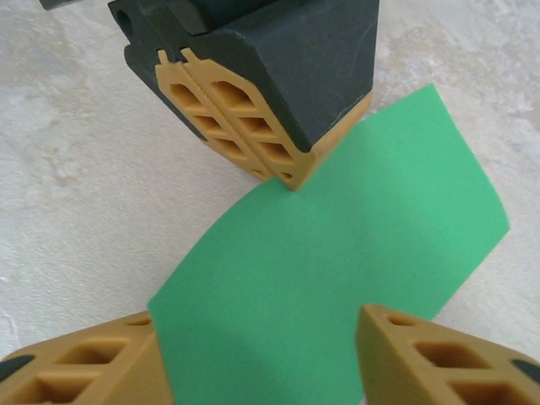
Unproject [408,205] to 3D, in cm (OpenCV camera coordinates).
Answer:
(7.4, 0.3, 17.5)

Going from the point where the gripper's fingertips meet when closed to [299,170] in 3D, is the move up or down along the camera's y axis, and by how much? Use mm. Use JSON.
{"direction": "up", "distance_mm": 43}

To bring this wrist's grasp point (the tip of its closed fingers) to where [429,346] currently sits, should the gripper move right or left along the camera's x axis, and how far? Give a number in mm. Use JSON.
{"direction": "right", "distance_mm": 34}

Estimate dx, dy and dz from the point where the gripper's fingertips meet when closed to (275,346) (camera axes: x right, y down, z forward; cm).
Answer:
(0.2, 2.3, 3.5)

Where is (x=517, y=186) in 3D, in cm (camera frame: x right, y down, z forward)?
(16.3, -0.9, 21.4)

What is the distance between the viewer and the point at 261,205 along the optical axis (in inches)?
5.74

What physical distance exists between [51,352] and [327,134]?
80mm

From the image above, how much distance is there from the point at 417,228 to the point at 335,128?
106 mm

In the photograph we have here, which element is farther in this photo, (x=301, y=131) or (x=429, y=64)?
(x=429, y=64)

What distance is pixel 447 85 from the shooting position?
0.744 ft

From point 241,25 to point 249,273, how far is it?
0.095 metres

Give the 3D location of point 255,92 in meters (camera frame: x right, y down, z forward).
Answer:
(-0.003, -0.025, 0.076)

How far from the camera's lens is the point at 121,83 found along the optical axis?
0.156 metres

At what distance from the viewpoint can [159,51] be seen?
0.081 m

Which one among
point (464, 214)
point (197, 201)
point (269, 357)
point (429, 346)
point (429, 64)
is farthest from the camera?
point (429, 64)

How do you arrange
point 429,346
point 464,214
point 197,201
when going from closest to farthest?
point 429,346, point 197,201, point 464,214

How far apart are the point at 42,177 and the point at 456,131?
0.228 m

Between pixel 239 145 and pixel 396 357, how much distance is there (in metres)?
0.071

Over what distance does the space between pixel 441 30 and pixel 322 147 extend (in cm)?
22.5

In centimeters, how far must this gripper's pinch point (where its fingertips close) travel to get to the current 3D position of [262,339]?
4.0

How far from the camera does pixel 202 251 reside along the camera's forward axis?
0.132 metres

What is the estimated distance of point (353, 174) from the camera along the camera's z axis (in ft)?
0.554

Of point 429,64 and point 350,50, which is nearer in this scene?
point 350,50

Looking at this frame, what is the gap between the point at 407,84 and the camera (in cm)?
21.5

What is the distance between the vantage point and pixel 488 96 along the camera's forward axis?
23.6 centimetres

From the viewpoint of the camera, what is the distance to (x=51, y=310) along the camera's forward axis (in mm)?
119

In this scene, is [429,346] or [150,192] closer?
[429,346]
